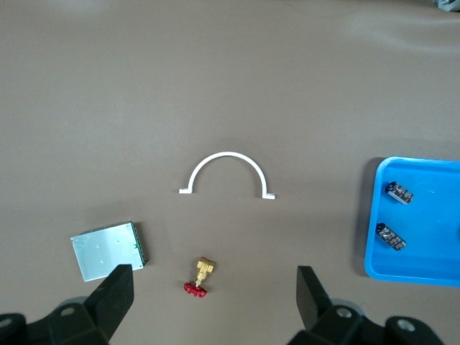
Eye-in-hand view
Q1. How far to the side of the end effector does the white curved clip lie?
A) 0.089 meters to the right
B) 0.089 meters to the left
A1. B) 0.089 meters to the left

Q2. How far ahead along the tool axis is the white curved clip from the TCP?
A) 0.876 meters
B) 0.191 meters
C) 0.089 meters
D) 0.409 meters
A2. D) 0.409 meters

